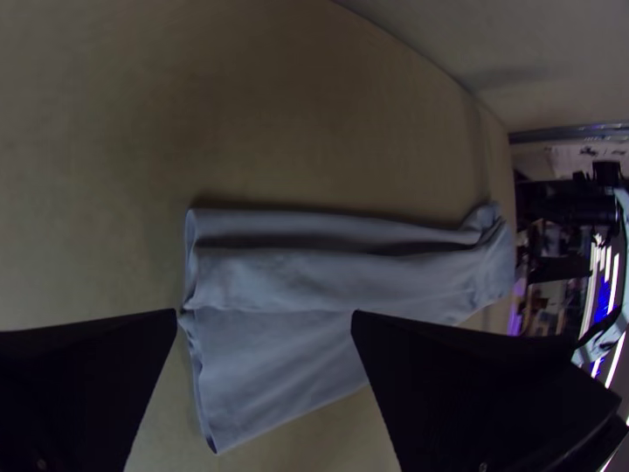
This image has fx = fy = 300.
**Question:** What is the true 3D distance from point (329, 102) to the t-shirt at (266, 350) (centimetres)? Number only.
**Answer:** 22.6

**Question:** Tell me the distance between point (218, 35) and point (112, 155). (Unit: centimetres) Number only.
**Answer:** 12.7

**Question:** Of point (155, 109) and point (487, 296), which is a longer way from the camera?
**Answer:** point (487, 296)

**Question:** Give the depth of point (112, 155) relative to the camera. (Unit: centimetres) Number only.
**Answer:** 14.9

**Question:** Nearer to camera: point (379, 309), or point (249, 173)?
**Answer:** point (249, 173)

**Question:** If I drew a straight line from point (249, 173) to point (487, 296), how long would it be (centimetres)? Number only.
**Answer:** 52.9

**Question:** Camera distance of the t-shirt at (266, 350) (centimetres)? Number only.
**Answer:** 22.1

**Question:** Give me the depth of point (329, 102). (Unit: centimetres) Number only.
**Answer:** 26.8

